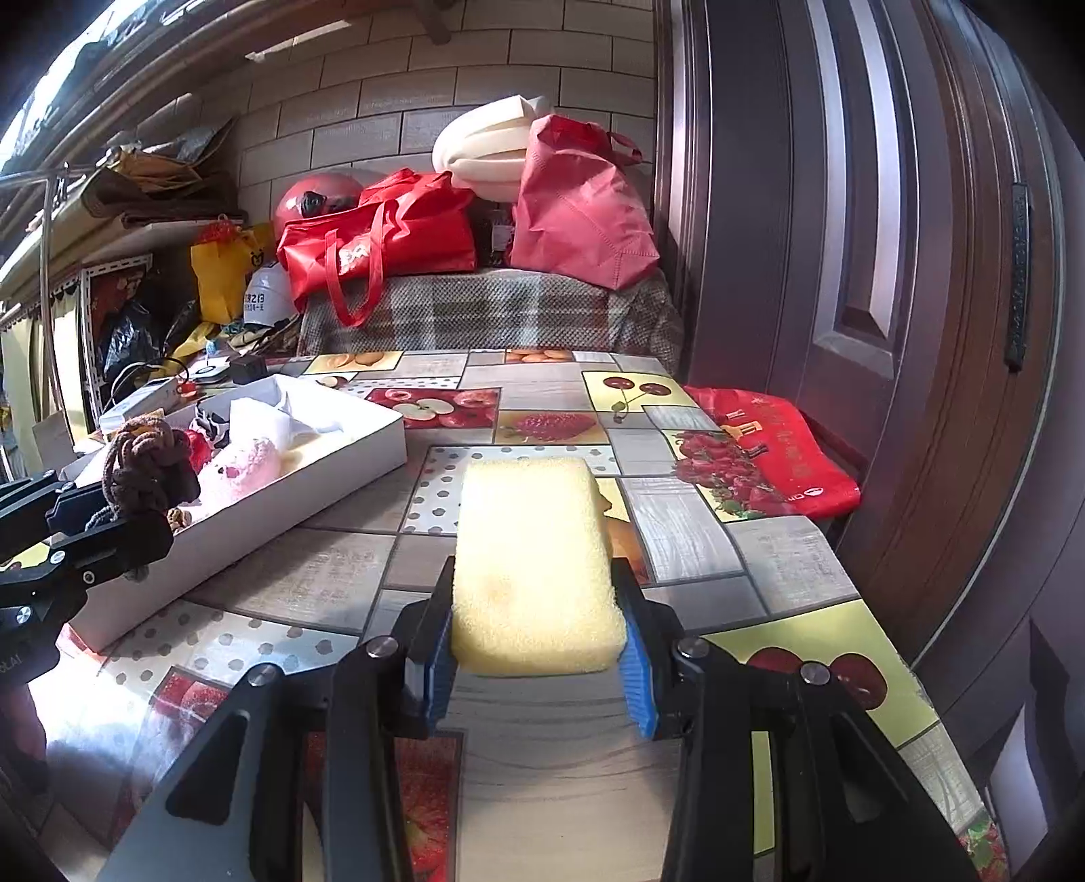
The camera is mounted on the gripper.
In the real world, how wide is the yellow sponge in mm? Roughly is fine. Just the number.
38
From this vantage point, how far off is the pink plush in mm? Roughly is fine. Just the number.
235
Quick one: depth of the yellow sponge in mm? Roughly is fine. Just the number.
94
